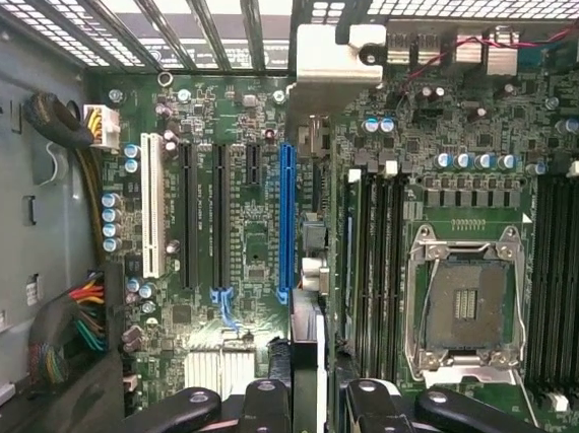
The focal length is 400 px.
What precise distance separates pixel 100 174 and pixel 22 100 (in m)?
0.07

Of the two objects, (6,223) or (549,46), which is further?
(549,46)

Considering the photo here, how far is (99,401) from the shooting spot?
200mm

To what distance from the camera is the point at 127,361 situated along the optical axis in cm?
25.2

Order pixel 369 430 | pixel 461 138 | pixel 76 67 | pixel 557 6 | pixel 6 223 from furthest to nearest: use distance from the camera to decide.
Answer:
1. pixel 461 138
2. pixel 76 67
3. pixel 557 6
4. pixel 6 223
5. pixel 369 430

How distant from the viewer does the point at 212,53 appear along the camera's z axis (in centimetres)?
21.4

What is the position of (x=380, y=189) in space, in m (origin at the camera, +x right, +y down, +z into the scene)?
(0.056, -0.017, 0.248)

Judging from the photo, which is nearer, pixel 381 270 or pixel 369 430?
pixel 369 430

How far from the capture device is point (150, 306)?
0.821ft

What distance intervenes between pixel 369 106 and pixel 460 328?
0.502 ft

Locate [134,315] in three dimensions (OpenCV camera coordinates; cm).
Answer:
(-9.9, 6.4, 25.2)

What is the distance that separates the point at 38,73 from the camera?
0.20m

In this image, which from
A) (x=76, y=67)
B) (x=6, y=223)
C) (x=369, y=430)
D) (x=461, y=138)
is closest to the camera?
(x=369, y=430)

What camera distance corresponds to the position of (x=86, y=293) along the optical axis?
21.5 cm

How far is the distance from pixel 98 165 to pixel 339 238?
155 millimetres

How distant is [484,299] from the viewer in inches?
10.06

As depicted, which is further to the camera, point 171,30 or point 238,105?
point 238,105

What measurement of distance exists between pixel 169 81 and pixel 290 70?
0.07m

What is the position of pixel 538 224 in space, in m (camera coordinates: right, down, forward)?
(0.159, 0.005, 0.253)

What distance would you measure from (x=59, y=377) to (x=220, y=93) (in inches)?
6.97

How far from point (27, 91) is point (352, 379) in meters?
0.19

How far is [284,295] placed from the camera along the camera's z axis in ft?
0.79

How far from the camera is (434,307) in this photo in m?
0.26
